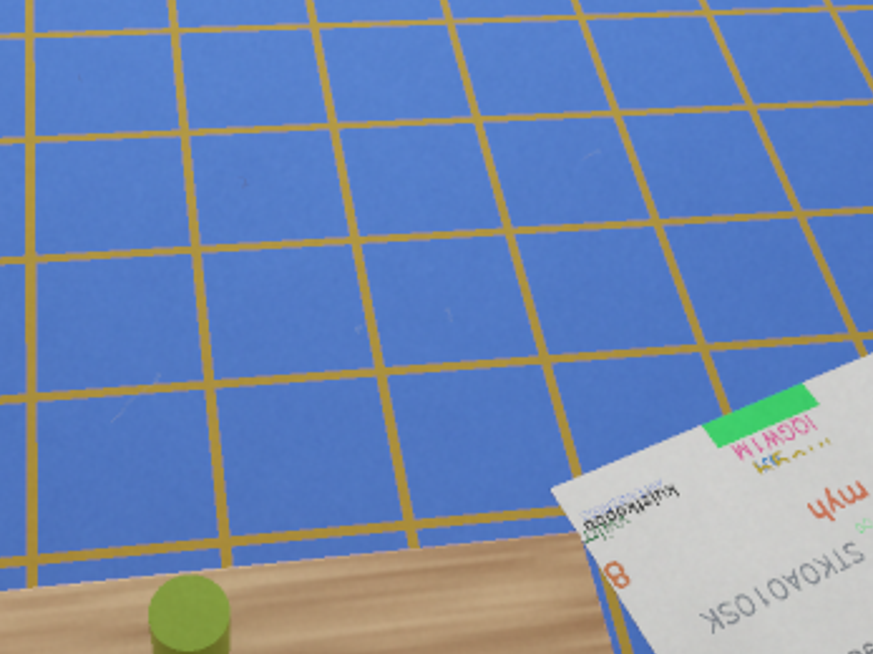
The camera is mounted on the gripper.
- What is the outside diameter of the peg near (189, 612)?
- 1.4 cm.
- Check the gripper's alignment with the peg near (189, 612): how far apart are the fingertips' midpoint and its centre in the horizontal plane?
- 5.1 cm.
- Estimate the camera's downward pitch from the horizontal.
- 53°.
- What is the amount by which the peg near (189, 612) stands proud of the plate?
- 2.1 cm.
